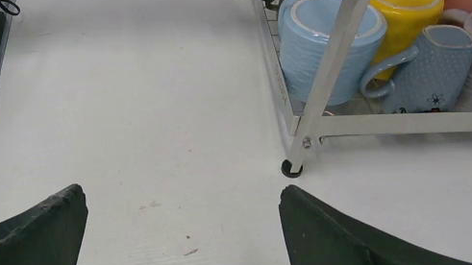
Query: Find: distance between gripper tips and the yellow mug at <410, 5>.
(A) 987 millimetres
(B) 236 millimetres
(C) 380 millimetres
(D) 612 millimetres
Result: C
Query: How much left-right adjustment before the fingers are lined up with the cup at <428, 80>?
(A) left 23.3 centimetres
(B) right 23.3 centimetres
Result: B
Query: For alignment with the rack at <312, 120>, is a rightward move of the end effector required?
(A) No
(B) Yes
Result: B
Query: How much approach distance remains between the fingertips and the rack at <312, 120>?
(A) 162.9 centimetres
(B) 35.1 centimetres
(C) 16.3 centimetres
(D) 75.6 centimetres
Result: C
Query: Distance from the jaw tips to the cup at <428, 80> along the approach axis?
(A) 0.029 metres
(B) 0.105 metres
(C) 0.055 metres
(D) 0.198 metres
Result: D
